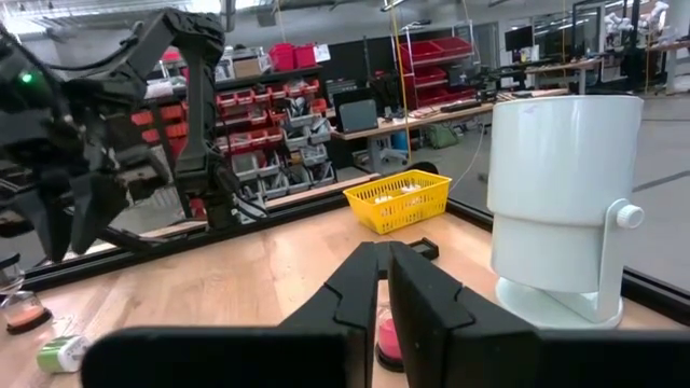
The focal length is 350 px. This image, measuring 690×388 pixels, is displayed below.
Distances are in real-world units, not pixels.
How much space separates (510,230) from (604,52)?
18.761 ft

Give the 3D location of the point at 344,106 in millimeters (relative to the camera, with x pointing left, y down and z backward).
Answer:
(10, -554, -2186)

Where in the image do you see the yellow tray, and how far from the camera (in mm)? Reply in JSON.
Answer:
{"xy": [398, 202], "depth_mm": 535}

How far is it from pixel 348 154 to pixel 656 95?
14.252 feet

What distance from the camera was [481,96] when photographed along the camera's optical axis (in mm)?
2690

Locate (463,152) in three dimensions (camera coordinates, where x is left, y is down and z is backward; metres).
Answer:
(-1.347, -0.490, -4.028)

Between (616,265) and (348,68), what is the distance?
136.96 inches

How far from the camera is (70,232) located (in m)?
0.36

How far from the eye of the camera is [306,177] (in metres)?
2.29

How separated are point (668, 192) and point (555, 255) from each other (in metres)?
2.77

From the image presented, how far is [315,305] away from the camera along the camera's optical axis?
0.216ft

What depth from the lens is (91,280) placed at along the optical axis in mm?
583

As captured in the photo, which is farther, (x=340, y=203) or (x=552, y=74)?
(x=552, y=74)

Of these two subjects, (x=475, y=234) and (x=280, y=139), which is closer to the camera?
(x=475, y=234)

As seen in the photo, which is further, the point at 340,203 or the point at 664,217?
the point at 664,217

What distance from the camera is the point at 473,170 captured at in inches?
130.70

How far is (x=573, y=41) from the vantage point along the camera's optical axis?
14.821 ft

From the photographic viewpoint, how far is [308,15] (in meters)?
3.79
